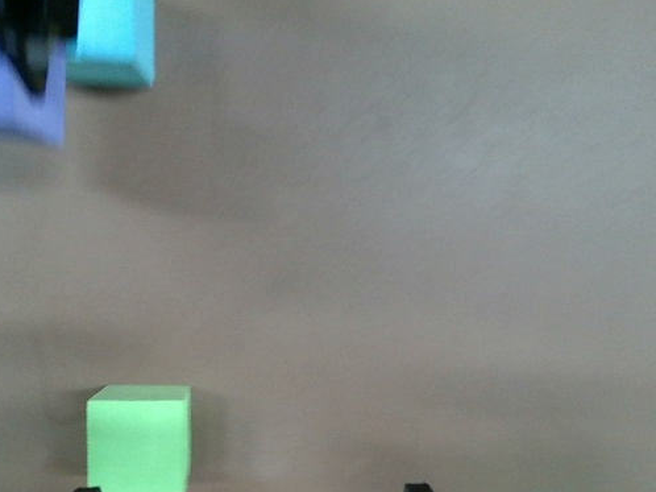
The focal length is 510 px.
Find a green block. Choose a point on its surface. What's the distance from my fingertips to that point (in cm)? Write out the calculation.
Where the fingertips would meet: at (256, 491), depth: about 16.4 cm
Green block: at (138, 439), depth: about 31.0 cm
Ahead = object depth - fingertip depth = 31.0 - 16.4 = 14.6 cm
Right of the fingertips: about -8.1 cm
Down from the fingertips: about 2.2 cm
Distance = sqrt(ahead^2 + right^2 + down^2) = sqrt(14.6^2 + (-8.1)^2 + 2.2^2) = 16.8 cm
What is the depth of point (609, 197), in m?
0.373
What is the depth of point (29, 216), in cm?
34.4
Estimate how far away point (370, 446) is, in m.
0.391
